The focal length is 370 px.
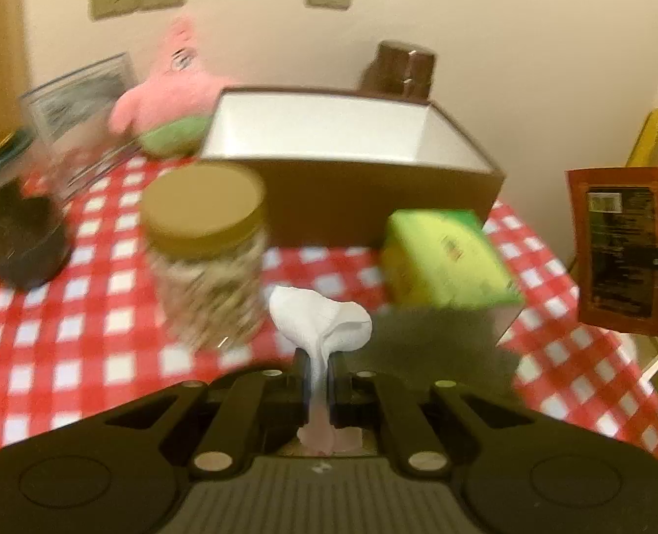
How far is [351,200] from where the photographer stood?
0.381m

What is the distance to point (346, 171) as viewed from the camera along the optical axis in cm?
35.5

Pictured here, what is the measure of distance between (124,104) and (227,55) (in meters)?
0.212

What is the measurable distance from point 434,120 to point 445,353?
0.425 meters

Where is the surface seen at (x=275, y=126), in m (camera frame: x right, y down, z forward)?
(-0.085, -0.225, 0.552)

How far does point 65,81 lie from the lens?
38.3 centimetres

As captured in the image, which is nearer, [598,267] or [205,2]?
[598,267]

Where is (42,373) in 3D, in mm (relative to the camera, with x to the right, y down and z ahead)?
(-268, 100, 256)

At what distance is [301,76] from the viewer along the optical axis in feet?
2.076

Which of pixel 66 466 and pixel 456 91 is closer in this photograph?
pixel 66 466

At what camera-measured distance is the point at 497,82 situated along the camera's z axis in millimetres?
755

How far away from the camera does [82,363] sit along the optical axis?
27.6cm

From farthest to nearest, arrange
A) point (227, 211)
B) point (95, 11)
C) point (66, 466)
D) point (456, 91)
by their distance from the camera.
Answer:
point (456, 91)
point (95, 11)
point (227, 211)
point (66, 466)

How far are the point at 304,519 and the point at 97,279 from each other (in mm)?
395

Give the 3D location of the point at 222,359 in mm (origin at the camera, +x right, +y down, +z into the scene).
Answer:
(-95, 83, 310)

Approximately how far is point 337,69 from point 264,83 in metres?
0.145

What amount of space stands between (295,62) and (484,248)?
50.4 centimetres

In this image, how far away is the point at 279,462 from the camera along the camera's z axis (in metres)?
0.060

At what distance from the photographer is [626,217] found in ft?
0.712

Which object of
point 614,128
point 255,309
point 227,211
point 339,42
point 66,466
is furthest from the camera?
point 614,128

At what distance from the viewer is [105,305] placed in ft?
1.072

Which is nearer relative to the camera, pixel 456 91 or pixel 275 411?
pixel 275 411

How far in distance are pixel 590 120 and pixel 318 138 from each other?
1.005 m
